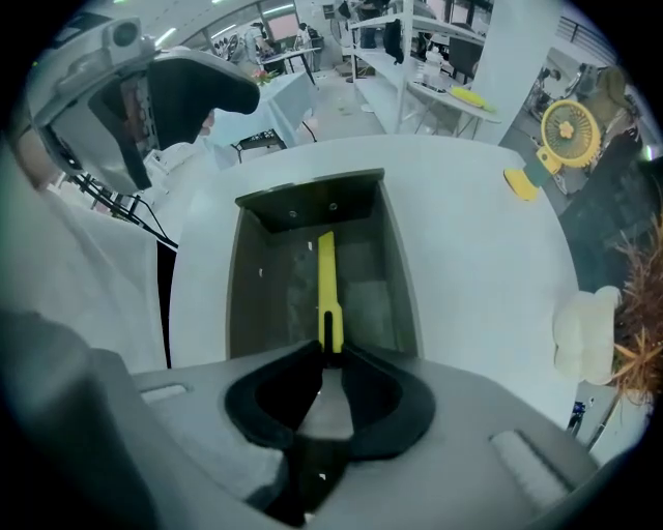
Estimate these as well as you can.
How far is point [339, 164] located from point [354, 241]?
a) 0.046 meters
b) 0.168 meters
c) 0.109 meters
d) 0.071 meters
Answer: c)
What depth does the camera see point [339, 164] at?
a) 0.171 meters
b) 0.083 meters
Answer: a)
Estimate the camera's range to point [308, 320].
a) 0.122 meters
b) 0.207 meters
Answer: a)
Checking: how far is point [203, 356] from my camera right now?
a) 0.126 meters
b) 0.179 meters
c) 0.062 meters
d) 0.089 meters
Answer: a)
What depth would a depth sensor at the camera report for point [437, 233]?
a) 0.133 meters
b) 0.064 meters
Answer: a)
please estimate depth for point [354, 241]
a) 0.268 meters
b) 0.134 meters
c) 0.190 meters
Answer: b)
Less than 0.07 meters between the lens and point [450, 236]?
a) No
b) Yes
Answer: a)
